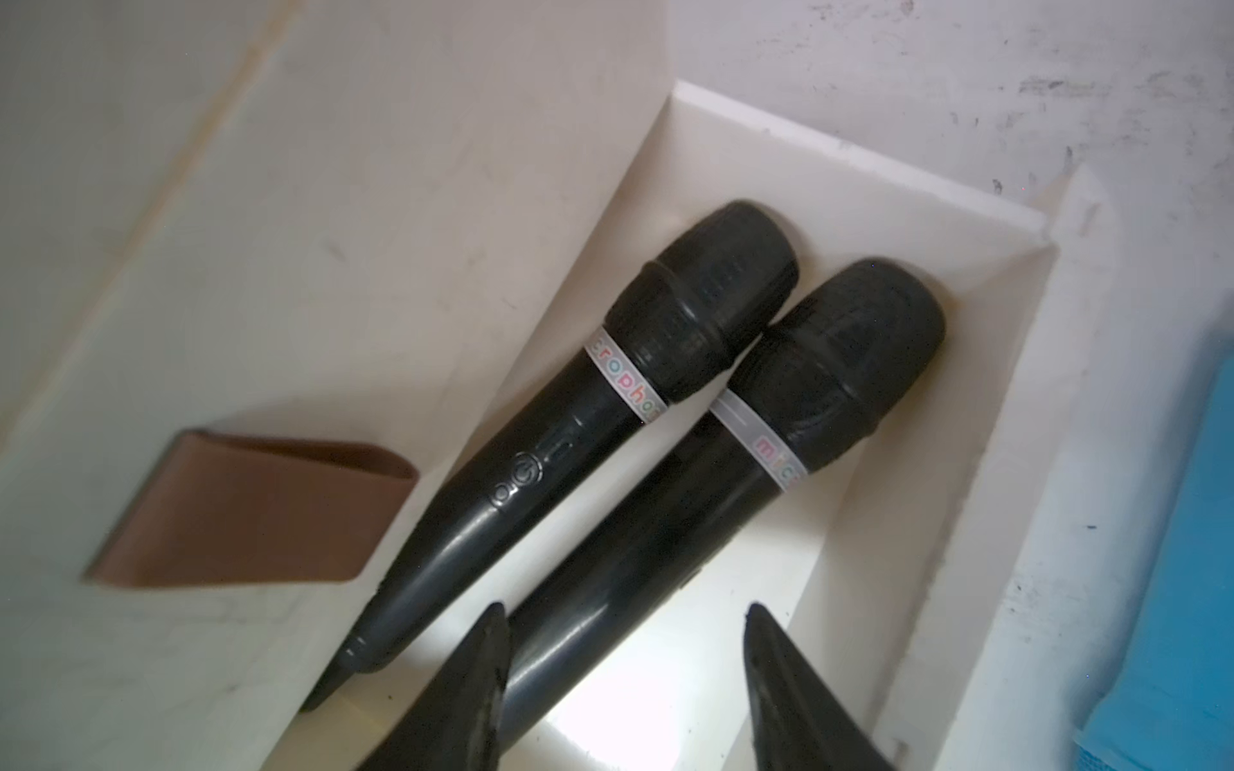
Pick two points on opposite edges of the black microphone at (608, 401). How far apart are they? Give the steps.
Real size: about 20.3 cm
Opposite edges: (362, 671), (772, 222)
Apparent size = sqrt((772 - 362)^2 + (671 - 222)^2) = 608 px
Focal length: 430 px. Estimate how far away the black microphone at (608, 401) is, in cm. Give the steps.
Distance = focal length * real size / apparent size = 430 * 20.3 / 608 = 14.4 cm
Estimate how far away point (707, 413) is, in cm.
14.7
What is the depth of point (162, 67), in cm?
4.8
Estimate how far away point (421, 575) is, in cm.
14.8
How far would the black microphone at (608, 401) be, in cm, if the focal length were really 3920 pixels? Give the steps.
Distance = focal length * real size / apparent size = 3920 * 20.3 / 608 = 130.9 cm
